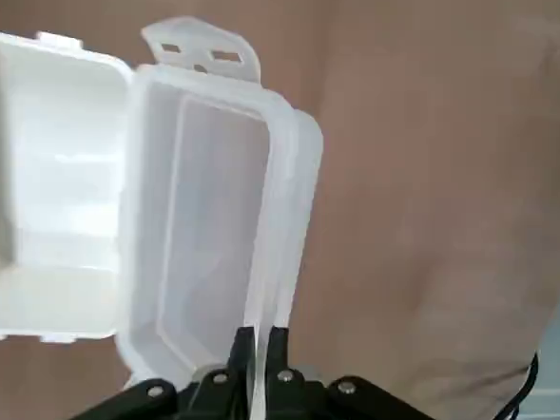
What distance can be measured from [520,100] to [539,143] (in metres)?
0.062

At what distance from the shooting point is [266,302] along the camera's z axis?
0.475ft

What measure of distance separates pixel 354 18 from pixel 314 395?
34.8cm

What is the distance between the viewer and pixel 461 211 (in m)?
0.437

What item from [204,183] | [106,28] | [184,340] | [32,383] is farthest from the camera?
[32,383]

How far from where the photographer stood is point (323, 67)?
361 millimetres

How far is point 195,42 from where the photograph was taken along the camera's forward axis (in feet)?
1.081

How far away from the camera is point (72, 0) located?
31.1 cm

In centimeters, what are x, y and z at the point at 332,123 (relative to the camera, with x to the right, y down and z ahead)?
(5.4, -8.9, 37.9)

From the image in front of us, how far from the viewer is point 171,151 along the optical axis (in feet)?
0.779

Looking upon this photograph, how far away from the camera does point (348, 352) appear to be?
0.475 meters

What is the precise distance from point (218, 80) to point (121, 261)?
0.487 ft

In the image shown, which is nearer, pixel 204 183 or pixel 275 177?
pixel 275 177

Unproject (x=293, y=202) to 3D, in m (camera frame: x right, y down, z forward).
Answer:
(0.005, -0.003, 0.141)

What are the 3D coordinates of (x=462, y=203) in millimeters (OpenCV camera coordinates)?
(218, -7, 434)

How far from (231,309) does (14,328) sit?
8.21 inches

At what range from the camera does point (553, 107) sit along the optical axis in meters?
0.415

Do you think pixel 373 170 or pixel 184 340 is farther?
pixel 373 170

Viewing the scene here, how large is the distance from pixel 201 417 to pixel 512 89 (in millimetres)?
456

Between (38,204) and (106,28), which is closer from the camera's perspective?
(106,28)

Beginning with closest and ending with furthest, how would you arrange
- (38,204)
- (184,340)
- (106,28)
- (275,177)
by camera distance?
(275,177) → (184,340) → (106,28) → (38,204)

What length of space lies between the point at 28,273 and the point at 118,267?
0.083 metres

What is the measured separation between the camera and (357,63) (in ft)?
1.197
